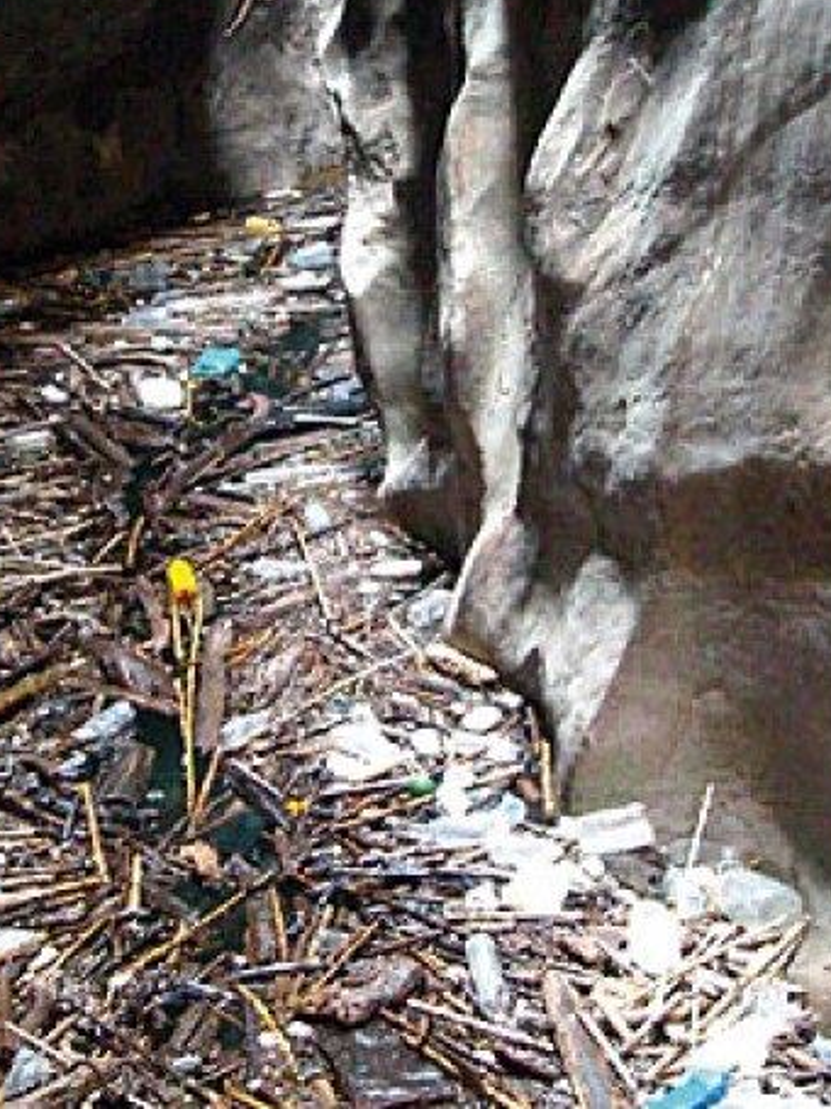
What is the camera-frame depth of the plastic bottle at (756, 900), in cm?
309.3
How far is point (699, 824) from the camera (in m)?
3.238
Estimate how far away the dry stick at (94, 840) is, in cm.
352.9
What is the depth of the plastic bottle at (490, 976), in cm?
303.7
